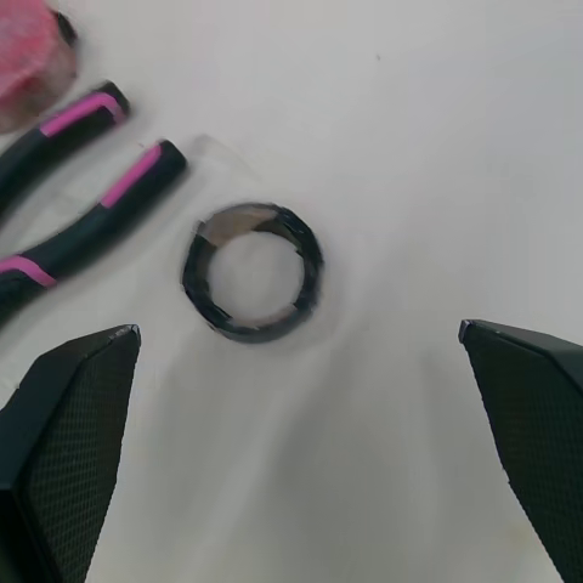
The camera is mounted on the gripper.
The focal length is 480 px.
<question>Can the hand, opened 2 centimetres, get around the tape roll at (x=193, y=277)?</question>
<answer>no</answer>
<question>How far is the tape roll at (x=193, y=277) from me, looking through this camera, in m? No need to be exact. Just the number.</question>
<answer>0.14</answer>
